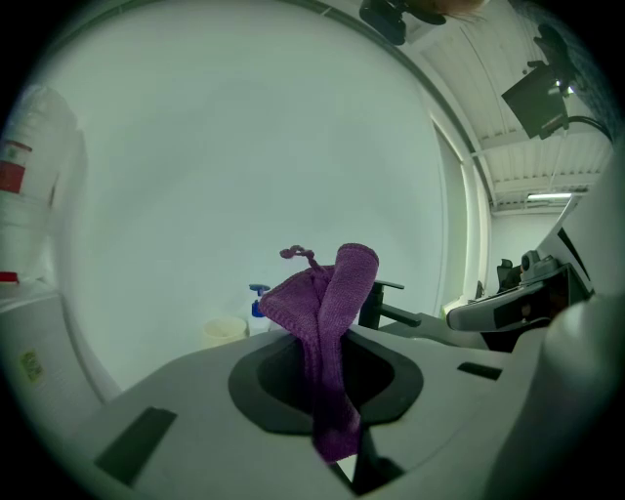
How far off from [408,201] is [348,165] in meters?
0.314

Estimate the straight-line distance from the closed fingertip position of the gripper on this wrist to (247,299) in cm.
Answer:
24.8

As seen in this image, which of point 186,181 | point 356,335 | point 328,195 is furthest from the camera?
point 328,195

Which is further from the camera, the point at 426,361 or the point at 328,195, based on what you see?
the point at 328,195

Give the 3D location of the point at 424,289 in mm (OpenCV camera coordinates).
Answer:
(529, 191, 607)

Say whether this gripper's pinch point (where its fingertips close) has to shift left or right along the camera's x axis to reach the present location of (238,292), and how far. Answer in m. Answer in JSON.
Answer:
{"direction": "left", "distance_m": 0.171}

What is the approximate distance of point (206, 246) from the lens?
259 mm

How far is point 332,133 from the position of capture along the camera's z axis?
36.5cm

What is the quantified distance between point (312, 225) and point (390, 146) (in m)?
0.476

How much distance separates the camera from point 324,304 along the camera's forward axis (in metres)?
0.094

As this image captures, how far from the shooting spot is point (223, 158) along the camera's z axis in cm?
25.9

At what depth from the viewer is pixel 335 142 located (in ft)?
1.216

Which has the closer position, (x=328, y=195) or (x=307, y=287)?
(x=307, y=287)

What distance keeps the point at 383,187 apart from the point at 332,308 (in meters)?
0.495

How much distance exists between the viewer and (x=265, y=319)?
0.248 m

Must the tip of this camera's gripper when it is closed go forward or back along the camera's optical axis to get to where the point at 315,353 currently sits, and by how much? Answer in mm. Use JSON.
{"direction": "back", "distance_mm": 29}

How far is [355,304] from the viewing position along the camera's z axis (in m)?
0.092

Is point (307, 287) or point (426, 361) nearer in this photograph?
point (426, 361)

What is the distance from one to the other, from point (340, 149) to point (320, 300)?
0.434m

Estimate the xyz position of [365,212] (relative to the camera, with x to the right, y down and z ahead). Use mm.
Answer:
(152, -114, 422)

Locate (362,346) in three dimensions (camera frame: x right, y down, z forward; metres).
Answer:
(0.026, 0.052, 0.069)

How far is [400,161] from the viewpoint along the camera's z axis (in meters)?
0.501

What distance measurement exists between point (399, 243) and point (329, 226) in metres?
0.303

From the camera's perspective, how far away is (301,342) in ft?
0.265

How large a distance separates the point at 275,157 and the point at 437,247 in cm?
83.8

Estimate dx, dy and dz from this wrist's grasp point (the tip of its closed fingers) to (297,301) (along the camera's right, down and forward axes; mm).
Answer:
(-20, -18, -11)

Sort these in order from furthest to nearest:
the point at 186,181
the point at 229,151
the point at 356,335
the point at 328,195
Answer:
the point at 328,195 > the point at 229,151 > the point at 186,181 > the point at 356,335
